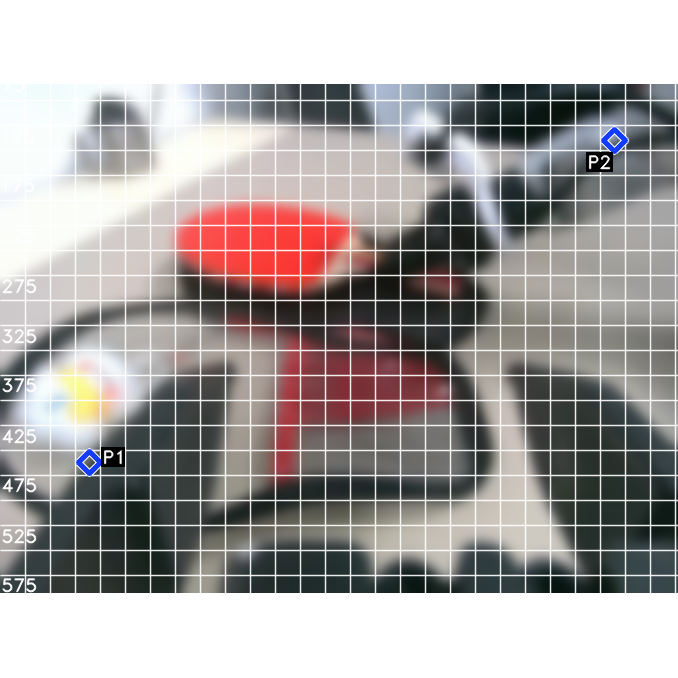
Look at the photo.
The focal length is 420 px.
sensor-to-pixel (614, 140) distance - 9 inches
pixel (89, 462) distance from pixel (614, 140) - 12 inches
